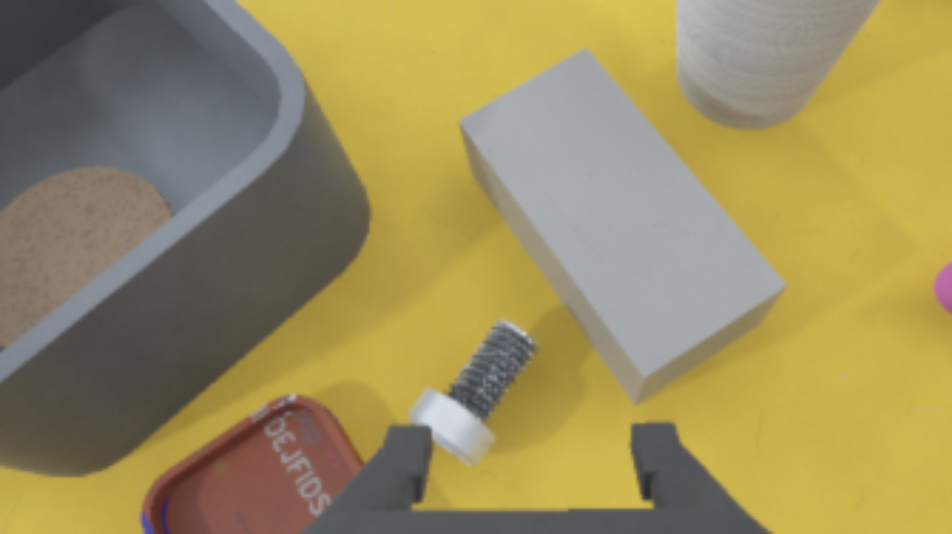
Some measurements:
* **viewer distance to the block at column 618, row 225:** 26.4 cm
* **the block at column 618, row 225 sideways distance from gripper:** right: 3.1 cm
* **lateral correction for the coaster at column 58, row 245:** left
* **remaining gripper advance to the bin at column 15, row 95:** 20.7 cm
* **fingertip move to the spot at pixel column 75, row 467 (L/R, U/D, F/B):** left: 16.8 cm; down: 6.4 cm; forward: 7.3 cm
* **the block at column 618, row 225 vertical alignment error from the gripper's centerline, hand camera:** up: 2.2 cm
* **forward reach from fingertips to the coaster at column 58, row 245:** 14.5 cm
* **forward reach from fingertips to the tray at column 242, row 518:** 6.5 cm
